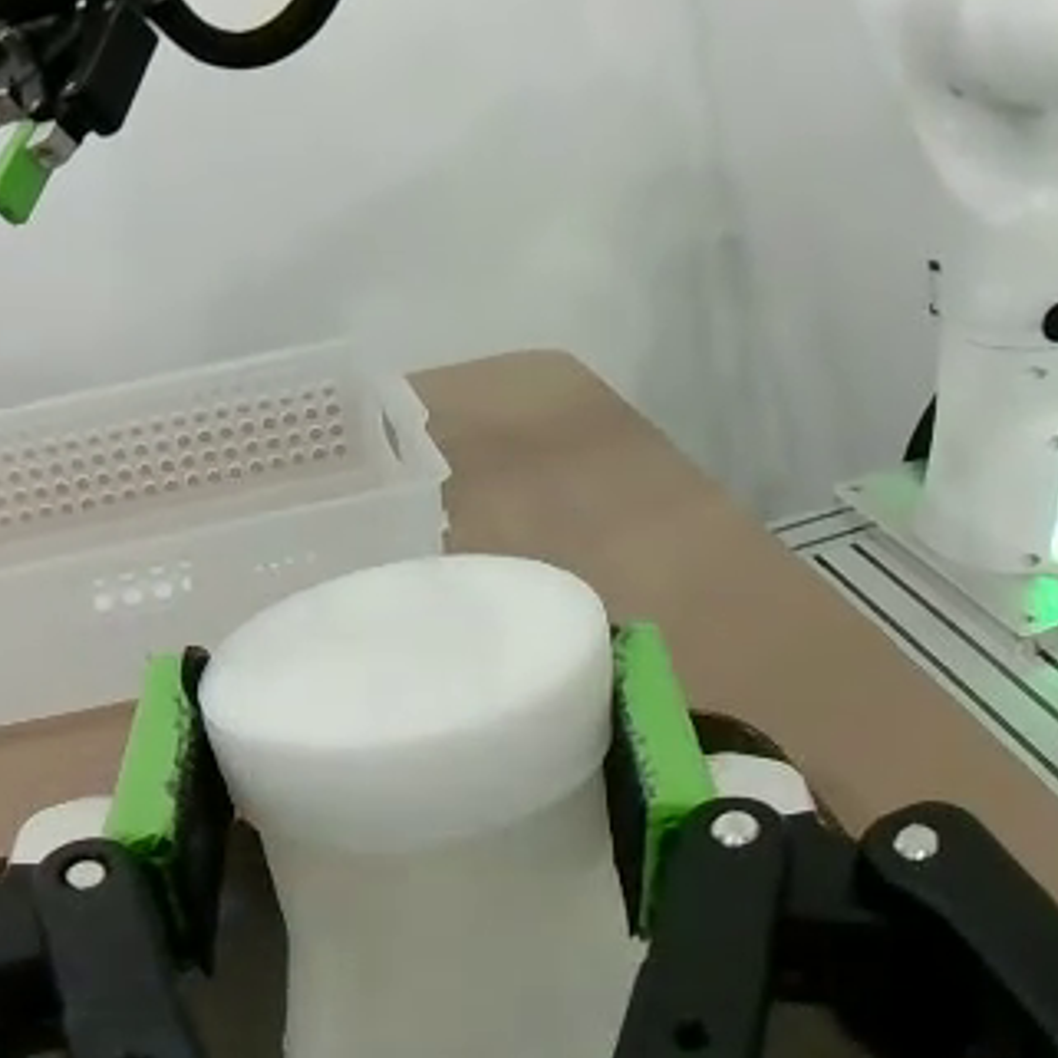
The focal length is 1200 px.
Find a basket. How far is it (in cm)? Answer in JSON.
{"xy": [212, 479], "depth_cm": 64.8}
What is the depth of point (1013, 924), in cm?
8.3
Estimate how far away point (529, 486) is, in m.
0.60
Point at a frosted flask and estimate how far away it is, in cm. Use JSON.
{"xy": [410, 716], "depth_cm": 12.7}
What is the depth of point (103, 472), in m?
0.64
